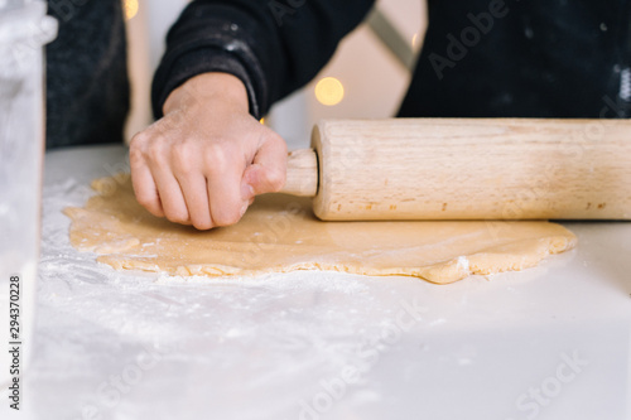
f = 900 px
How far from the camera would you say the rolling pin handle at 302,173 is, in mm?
572 mm
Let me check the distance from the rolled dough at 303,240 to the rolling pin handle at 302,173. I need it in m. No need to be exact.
0.05 m
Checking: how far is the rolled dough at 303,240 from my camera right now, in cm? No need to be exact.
55 cm
